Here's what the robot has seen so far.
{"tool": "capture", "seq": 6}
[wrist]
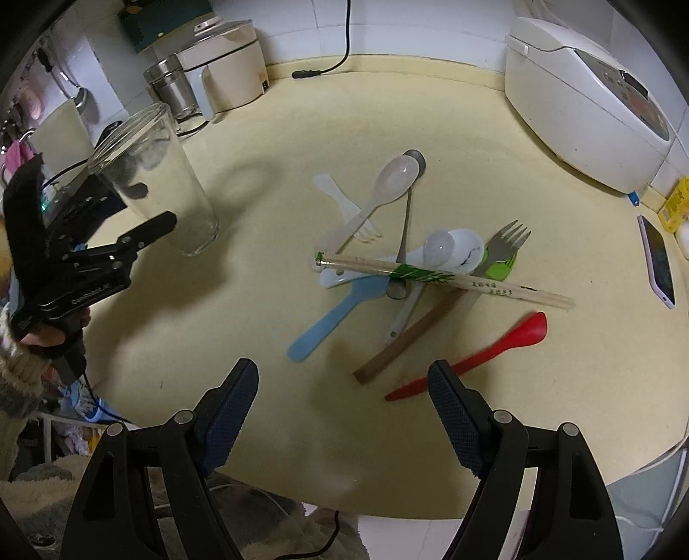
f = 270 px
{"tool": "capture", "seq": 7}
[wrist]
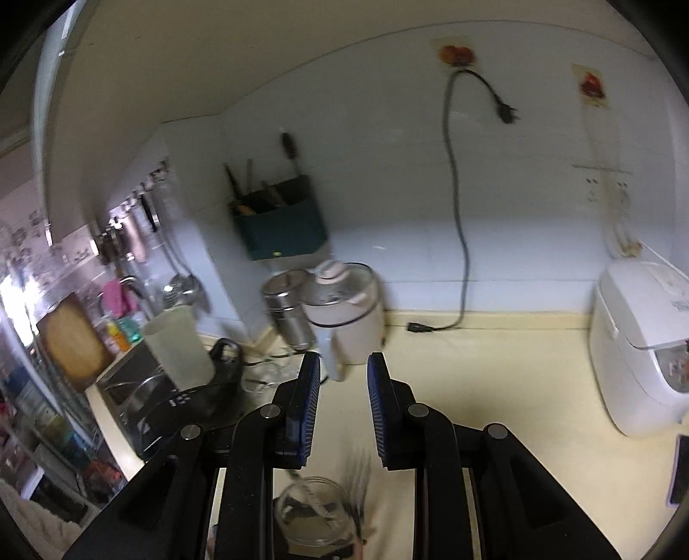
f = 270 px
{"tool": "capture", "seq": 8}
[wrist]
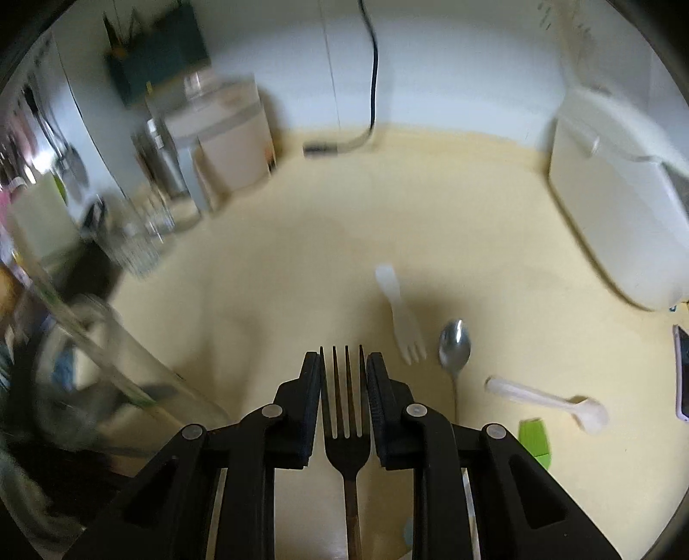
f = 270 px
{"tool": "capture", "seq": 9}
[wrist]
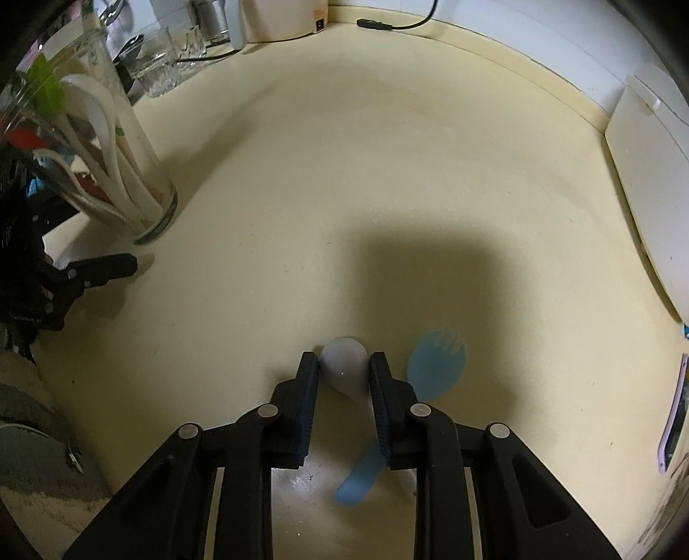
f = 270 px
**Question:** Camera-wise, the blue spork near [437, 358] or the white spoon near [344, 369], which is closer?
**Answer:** The white spoon, it seems.

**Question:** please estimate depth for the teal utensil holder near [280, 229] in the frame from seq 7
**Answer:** The camera is 57.8 cm from the teal utensil holder near [280, 229] in the frame from seq 7.

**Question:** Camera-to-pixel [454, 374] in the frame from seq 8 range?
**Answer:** Roughly 21.2 cm from the viewpoint.

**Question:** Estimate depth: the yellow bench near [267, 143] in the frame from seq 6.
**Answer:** It's 33.2 cm away.

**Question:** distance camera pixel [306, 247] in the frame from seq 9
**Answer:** About 17.6 cm.

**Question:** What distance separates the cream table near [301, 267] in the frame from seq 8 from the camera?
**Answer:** Roughly 30.7 cm from the viewpoint.

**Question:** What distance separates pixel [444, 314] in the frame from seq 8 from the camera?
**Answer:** 24.8 cm.

